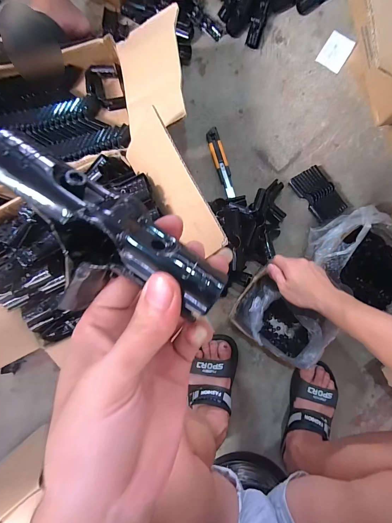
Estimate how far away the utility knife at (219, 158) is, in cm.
68.8
